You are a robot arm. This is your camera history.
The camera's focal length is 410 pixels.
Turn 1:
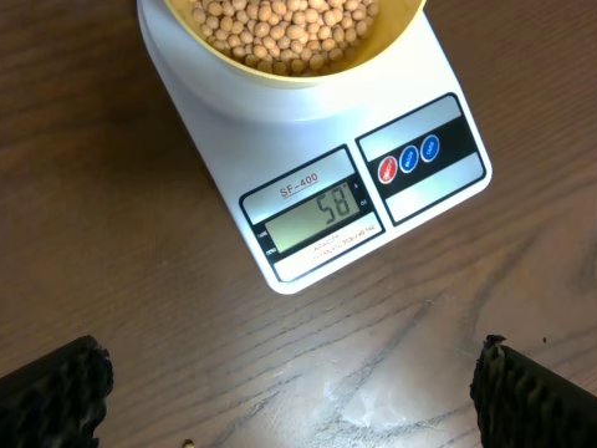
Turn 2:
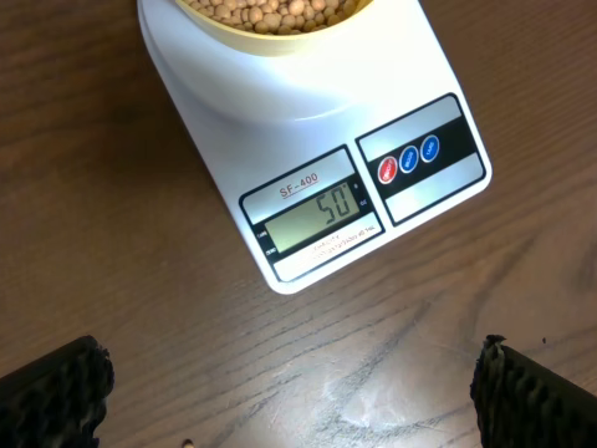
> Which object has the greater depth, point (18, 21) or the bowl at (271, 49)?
point (18, 21)
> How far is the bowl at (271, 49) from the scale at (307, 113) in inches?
1.5
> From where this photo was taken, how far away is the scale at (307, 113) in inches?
8.2
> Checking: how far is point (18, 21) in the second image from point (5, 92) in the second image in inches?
1.6
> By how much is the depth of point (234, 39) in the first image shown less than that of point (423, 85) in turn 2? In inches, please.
1.6
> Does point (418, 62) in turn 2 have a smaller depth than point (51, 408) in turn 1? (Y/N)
N.
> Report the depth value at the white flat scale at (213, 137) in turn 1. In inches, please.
8.4
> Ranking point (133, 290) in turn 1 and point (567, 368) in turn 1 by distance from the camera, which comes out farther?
point (567, 368) in turn 1
